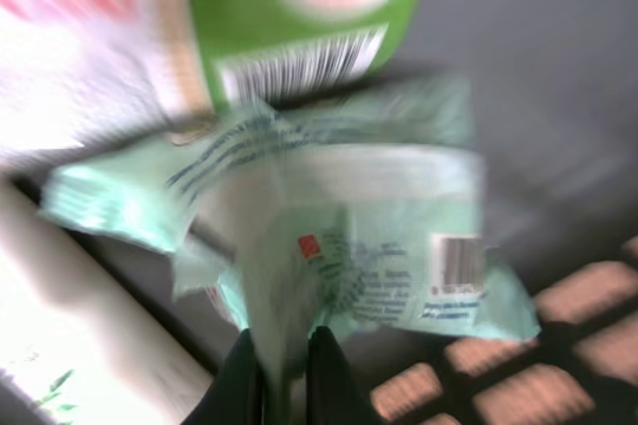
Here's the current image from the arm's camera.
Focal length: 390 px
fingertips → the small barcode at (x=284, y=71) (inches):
3
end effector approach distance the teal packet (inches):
2
